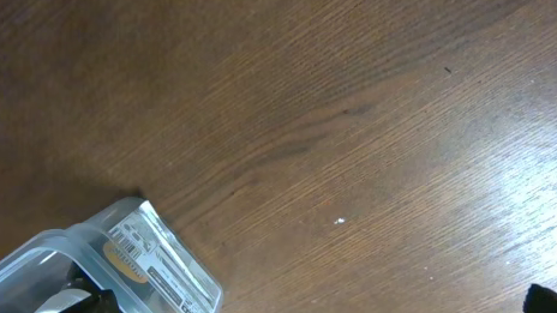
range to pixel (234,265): 0.310 metres.
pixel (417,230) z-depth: 0.287 metres.
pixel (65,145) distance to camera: 0.300 metres.
